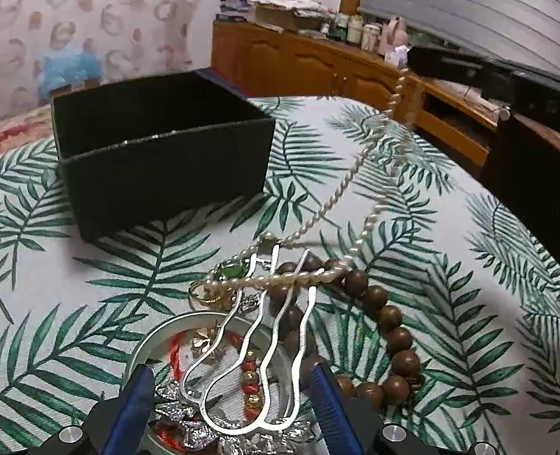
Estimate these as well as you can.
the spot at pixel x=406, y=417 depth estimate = 12.6 centimetres
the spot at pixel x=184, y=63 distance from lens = 197.2 centimetres
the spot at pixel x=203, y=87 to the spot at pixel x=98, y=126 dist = 9.3 centimetres
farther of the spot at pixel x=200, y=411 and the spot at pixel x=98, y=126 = The spot at pixel x=98, y=126
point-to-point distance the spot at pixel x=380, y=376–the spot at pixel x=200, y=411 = 8.7 centimetres
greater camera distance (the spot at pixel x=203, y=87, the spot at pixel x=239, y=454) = The spot at pixel x=203, y=87
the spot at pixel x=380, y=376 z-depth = 14.0 centimetres
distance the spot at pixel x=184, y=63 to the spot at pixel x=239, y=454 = 231.9 centimetres
